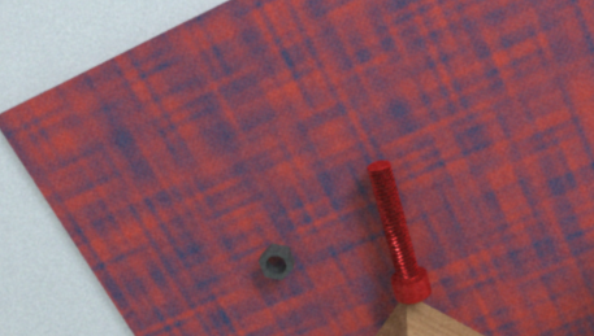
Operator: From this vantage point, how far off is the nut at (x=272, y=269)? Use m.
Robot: approximately 0.343 metres
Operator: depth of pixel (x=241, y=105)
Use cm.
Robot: approximately 32.1 centimetres
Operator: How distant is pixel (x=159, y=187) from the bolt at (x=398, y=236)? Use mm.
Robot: approximately 101 millimetres
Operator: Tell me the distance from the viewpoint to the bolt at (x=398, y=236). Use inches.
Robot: approximately 12.7 inches
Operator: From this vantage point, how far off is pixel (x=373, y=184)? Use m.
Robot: approximately 0.318 metres
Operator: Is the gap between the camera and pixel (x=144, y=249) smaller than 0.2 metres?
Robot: nope
